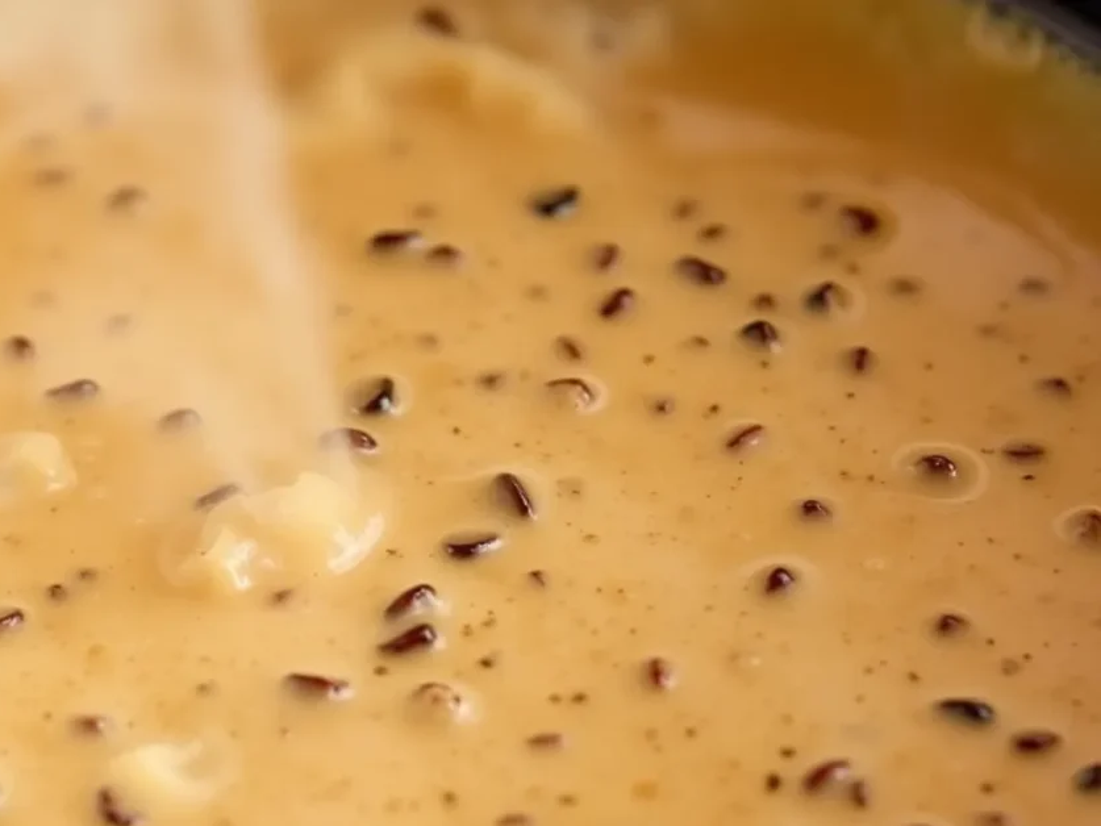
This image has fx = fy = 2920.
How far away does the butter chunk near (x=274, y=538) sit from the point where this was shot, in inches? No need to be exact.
11 inches
